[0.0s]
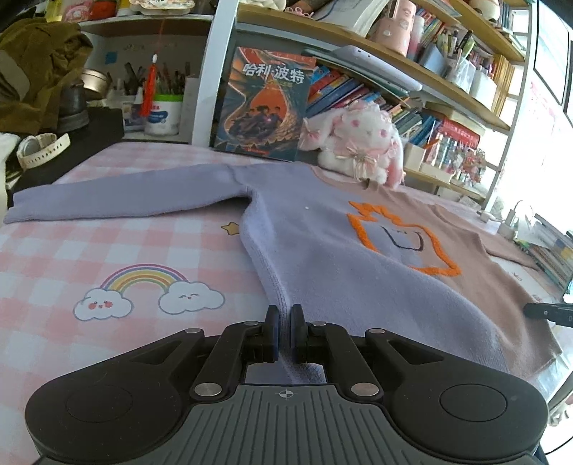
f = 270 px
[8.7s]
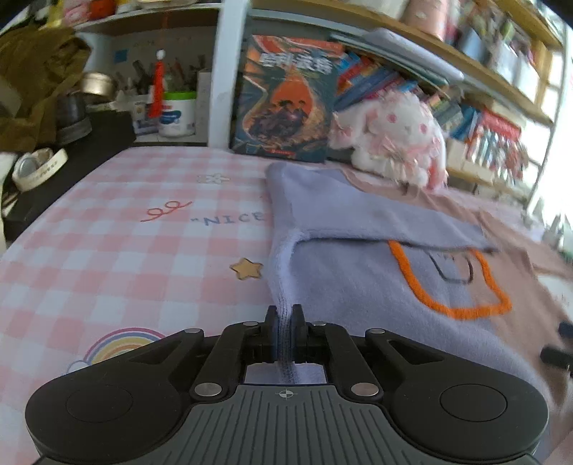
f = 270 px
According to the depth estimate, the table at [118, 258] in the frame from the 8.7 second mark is 0.194 metres from the camera.
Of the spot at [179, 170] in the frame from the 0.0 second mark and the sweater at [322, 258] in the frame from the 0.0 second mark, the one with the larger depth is the spot at [179, 170] in the frame from the 0.0 second mark.
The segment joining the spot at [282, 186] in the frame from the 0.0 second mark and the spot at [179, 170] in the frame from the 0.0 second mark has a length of 0.142 metres.
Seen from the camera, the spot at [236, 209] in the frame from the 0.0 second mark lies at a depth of 0.297 metres.
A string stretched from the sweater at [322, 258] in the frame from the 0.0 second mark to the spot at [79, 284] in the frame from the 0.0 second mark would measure 0.186 metres.
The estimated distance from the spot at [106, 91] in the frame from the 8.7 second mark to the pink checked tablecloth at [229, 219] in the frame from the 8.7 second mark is 0.470 metres.
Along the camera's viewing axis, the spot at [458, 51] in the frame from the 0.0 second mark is 0.452 metres out.
